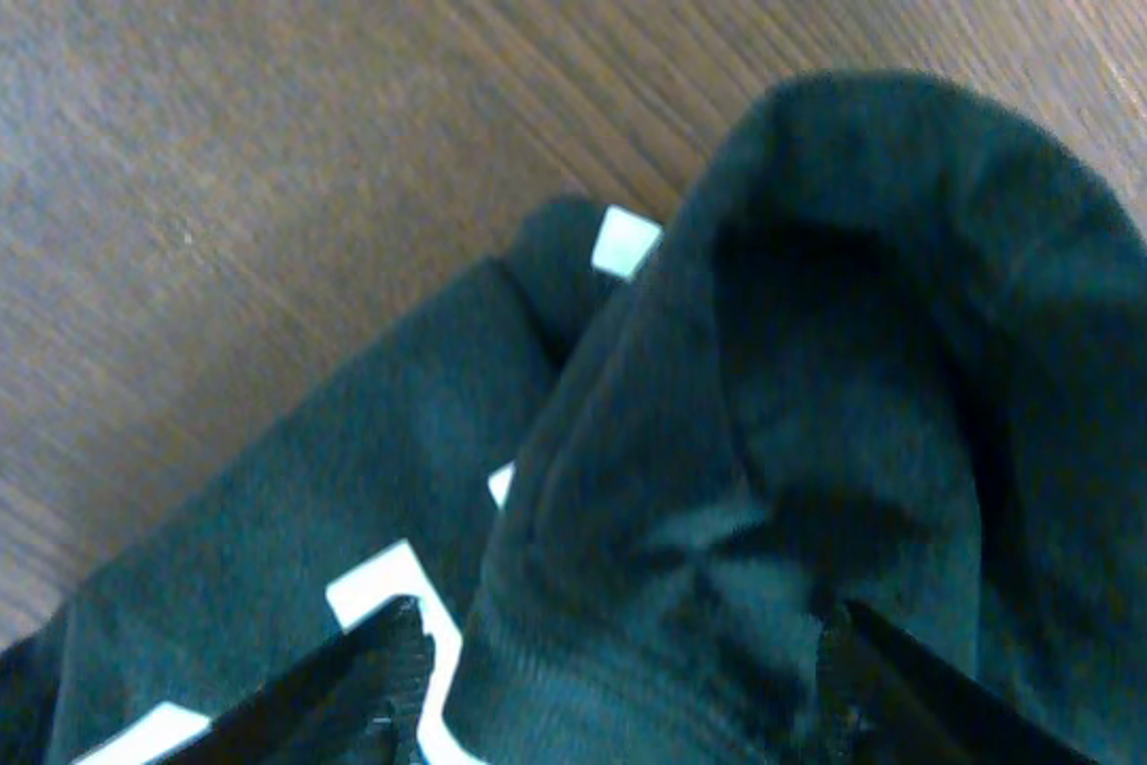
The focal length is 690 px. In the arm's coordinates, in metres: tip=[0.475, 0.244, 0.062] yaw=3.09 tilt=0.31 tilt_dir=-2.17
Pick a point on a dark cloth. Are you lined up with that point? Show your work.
Dark cloth: pixel (852, 413)
Spot straight below the gripper: (621, 633)
Offset right in the picture ≈ 0.036 m
Offset up in the picture ≈ 0.029 m
Picture right, in the arm's axes = (cos(yaw), sin(yaw)) = (cos(3.09), sin(3.09)) = (-0.999, 0.052)
Picture up, in the arm's axes = (-sin(yaw), cos(yaw)) = (-0.052, -0.999)
Move = offset right × picture right + offset up × picture up = 0.036 × (-0.999, 0.052) + 0.029 × (-0.052, -0.999) = (-0.037, -0.027) m
Goal = tip + move = (0.475, 0.244) + (-0.037, -0.027) = (0.438, 0.217) m
Distance to move = √((-0.037)² + (-0.027)²) = 0.046 m
Lined up (within 0.02 m)? 0.046 ≥ 0.02, so no
